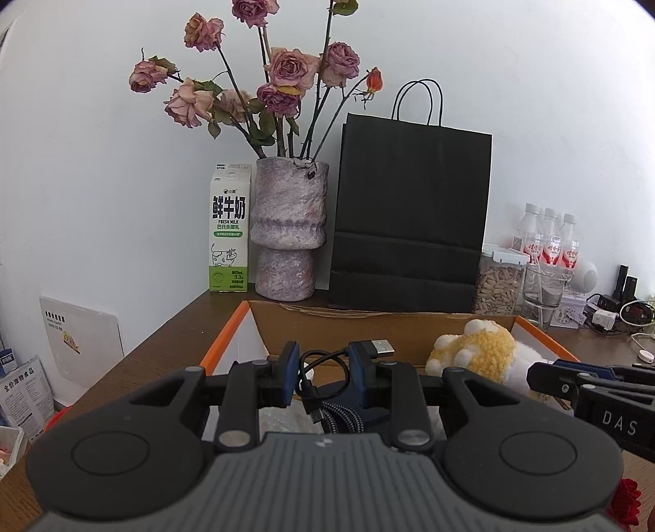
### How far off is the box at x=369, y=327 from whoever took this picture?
328 mm.

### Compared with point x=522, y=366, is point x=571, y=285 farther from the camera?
Yep.

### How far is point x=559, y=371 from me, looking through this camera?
141 mm.

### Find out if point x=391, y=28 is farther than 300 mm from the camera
Yep.

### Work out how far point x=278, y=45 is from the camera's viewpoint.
507 mm.

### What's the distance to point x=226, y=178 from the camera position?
500 mm.

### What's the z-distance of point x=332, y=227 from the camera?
550 mm.

